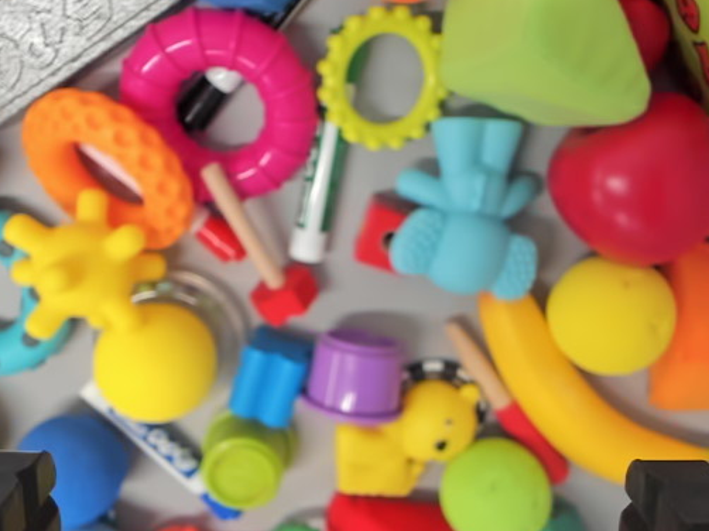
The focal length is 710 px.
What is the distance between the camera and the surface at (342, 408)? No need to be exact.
38 cm or so.
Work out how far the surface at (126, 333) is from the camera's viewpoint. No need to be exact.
The surface at (126, 333) sits about 36 cm away.
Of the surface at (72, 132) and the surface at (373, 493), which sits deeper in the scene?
The surface at (373, 493) is farther.
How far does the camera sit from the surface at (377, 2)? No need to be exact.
Around 36 cm.
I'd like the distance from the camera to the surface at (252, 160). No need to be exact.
Approximately 37 cm.
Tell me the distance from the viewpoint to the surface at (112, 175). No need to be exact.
Close to 39 cm.
